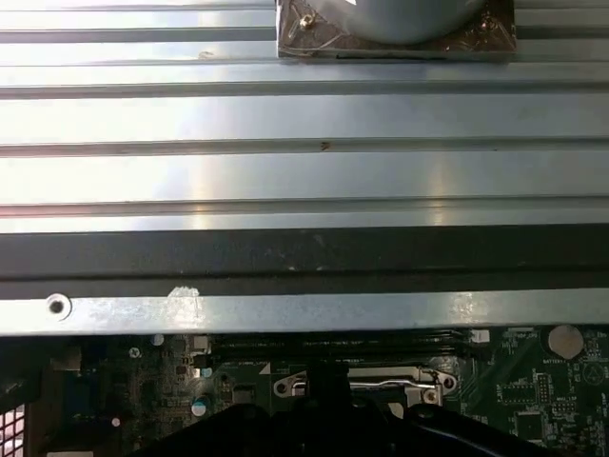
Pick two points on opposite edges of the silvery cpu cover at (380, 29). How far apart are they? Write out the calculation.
Actual size ≈ 15.8 cm
Opposite edges: (278, 29), (514, 29)
Size in the image = 514 − 278 = 236 px
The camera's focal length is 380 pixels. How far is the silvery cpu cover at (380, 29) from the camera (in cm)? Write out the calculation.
Distance = focal length × actual size / size in the image = 380 × 15.8 / 236 = 25.4 cm
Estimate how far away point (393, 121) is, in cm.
25.2
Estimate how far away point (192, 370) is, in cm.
21.0
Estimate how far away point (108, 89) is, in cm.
25.1
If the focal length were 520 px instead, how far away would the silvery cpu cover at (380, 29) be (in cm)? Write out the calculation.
Distance = focal length × actual size / size in the image = 520 × 15.8 / 236 = 34.8 cm
